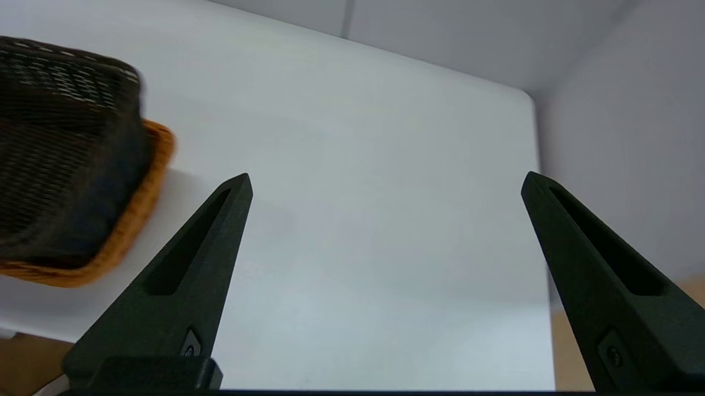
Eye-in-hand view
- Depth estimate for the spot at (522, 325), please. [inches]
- Roughly 18.6 in from the viewpoint.
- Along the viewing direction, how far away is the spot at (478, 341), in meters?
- Its depth is about 0.455 m.
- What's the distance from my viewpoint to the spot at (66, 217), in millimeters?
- Roughly 313 mm from the viewpoint.
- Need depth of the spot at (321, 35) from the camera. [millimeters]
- About 686 mm from the camera.
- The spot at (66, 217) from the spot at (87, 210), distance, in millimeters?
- 24 mm
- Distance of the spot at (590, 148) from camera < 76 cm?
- Yep
